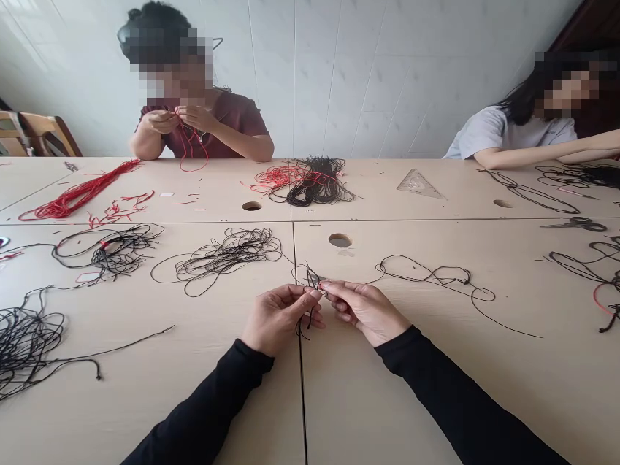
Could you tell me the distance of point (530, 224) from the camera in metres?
0.600

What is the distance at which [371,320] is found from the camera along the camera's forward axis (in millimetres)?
284

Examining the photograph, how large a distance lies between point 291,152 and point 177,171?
1.323m

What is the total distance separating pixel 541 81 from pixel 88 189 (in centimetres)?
155.0

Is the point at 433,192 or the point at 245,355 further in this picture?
the point at 433,192

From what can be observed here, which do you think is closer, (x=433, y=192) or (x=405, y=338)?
(x=405, y=338)

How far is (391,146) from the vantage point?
180.4 cm

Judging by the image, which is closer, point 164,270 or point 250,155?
point 164,270

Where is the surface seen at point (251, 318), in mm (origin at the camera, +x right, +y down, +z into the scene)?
(-72, 141, 293)

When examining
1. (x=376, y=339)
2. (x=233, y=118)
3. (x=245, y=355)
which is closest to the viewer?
(x=245, y=355)

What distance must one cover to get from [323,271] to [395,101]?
179.1 cm

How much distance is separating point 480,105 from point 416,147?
1.610ft

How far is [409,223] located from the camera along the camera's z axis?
0.567 meters

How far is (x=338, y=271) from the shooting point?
429 mm

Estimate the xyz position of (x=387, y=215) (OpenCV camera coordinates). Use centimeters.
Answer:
(19.5, -6.1, 59.0)

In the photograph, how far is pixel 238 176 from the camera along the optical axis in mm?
738

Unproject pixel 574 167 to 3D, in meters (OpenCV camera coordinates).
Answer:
(1.039, -0.340, 0.923)

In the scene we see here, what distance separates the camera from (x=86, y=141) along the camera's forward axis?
163.3 centimetres

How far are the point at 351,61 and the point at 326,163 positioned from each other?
115.4 cm

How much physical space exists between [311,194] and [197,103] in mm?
489

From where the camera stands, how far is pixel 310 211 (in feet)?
1.943

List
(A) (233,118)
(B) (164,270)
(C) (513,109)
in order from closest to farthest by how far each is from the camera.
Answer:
(B) (164,270) < (A) (233,118) < (C) (513,109)

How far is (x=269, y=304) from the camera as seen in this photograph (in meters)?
0.303
